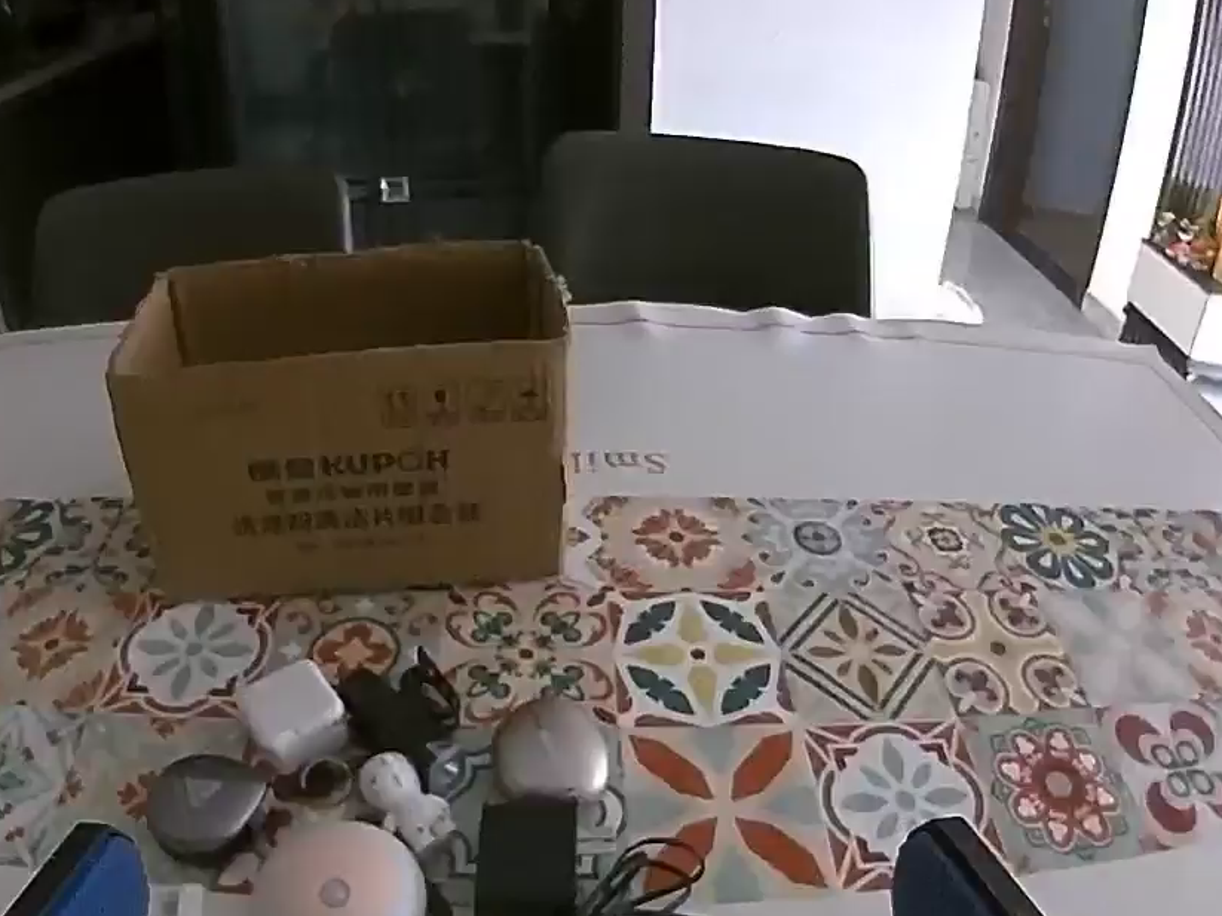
### If only a small patch of counter is free, is the cardboard box seen at <358, 422> the better one to put there rather than the white power adapter seen at <293, 710>?
no

### If the length of the cardboard box seen at <358, 422> is found by multiplying the length of the white power adapter seen at <293, 710> by some factor, would a factor smaller than 1 be wrong?
yes

